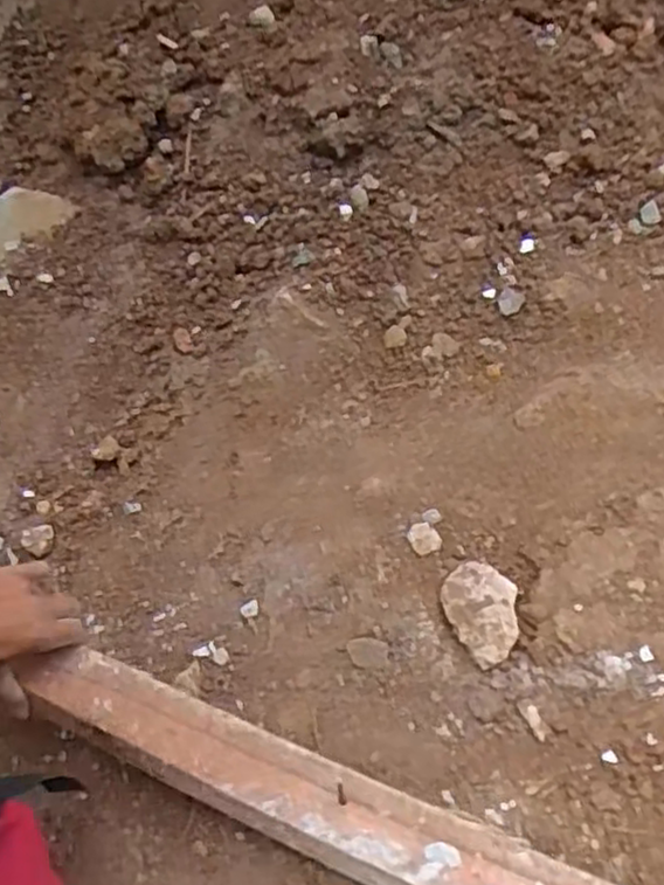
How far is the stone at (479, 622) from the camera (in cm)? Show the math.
Edge pixels: (481, 562), (481, 670)
Physical span ~ 8.5 cm
Apparent span = 670 - 562 = 108 px
Focal length ~ 830 px
Distance from the camera = focal length * physical span / apparent span = 830 * 8.5 / 108 = 65.3 cm
